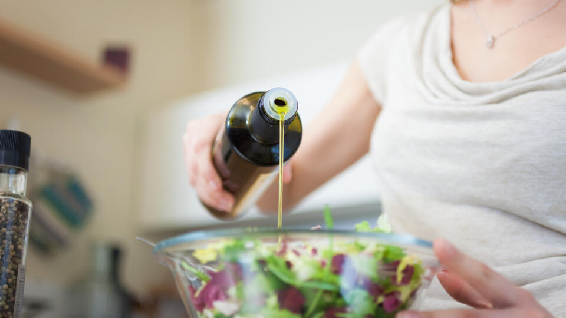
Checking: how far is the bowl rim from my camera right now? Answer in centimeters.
about 65.8 centimeters
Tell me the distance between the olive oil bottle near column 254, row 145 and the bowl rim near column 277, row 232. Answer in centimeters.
about 22.8 centimeters
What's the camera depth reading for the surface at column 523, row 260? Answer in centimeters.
about 91.6 centimeters
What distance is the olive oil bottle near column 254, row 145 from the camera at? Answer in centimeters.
about 87.4 centimeters
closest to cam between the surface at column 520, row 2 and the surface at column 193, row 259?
the surface at column 193, row 259
